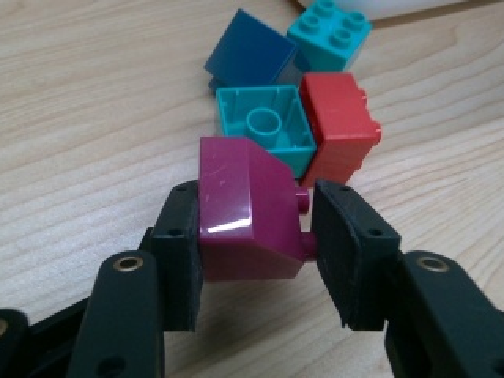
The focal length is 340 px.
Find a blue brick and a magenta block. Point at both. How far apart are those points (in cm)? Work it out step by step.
Blue brick: pixel (329, 30), depth ≈ 16.0 cm
Magenta block: pixel (255, 248), depth ≈ 7.3 cm
Difference across the image ≈ 9.7 cm
Depth difference = 16.0 - 7.3 = 8.7 cm
Distance = √(difference across the image² + depth difference²) = √(9.7² + 8.7²) = 13.0 cm
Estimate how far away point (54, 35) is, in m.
0.17
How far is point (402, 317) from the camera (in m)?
0.07
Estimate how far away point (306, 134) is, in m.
0.12
